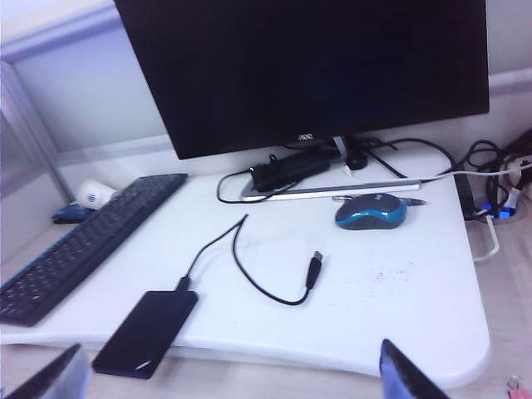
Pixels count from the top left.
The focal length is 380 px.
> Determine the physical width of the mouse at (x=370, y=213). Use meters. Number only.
0.048
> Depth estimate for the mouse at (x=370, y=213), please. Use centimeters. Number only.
50.2
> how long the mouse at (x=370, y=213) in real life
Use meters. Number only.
0.095
